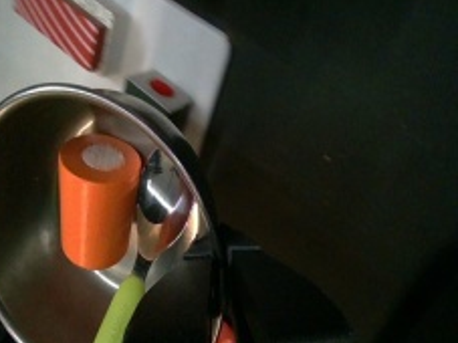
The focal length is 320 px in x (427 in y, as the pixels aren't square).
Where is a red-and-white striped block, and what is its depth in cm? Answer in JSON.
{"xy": [43, 5], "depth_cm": 22.0}
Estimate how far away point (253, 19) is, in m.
0.201
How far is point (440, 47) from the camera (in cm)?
17.0
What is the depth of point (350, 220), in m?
0.212
